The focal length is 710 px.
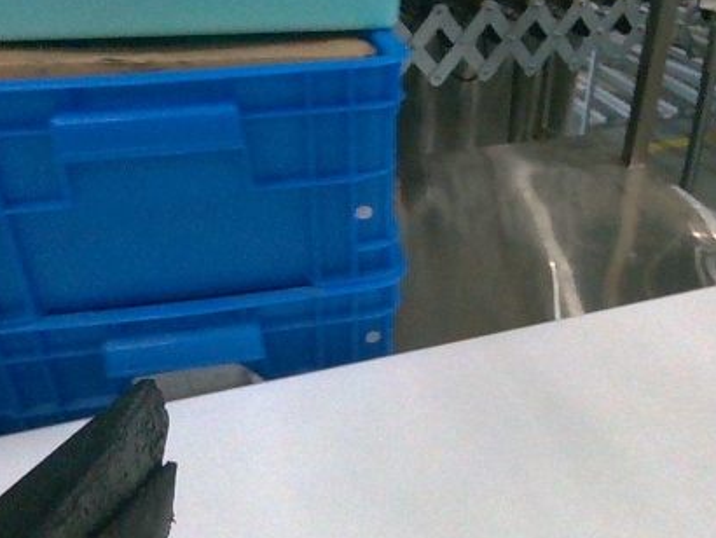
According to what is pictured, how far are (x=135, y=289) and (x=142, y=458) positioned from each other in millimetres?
400

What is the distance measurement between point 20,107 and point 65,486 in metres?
0.37

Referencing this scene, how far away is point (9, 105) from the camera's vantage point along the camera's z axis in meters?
0.40

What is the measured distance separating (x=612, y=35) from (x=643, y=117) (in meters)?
0.23

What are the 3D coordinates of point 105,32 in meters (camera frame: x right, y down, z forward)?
(-0.166, -0.157, 0.471)

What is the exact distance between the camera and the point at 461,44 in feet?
4.21

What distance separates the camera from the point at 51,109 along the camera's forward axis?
404mm

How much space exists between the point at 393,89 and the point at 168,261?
18.4cm

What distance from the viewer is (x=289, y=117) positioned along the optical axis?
0.43m

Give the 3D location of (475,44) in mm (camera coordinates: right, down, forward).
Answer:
(225, -432, 1328)

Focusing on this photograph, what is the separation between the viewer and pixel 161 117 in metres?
0.41

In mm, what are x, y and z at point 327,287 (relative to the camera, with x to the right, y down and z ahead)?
(-21, 12, 503)

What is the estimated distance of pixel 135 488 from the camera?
92 millimetres

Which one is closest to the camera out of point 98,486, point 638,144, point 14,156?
point 98,486

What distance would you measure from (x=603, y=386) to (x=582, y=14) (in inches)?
39.97

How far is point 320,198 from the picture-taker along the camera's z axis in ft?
1.54

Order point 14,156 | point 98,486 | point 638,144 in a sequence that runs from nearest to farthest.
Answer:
point 98,486
point 14,156
point 638,144

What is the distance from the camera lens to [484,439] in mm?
444

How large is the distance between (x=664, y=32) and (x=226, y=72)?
95.7 cm

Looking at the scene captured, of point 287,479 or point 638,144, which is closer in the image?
point 287,479

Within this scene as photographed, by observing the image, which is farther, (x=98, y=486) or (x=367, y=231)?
(x=367, y=231)

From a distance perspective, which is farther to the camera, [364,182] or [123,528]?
[364,182]

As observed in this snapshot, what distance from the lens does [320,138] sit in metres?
0.45
